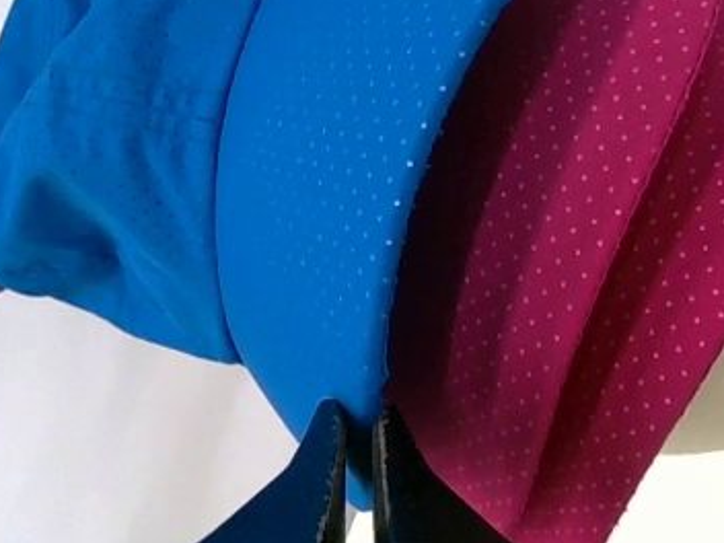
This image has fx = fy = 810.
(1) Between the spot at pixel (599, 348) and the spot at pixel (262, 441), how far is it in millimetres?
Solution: Approx. 735 mm
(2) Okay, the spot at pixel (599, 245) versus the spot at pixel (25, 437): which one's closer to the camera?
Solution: The spot at pixel (599, 245)
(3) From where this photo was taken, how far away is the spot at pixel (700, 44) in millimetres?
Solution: Approx. 131 mm
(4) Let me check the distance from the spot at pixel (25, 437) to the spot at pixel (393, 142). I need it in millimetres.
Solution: Approx. 709 mm
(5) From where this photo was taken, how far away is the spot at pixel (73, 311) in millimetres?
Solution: Approx. 756 mm
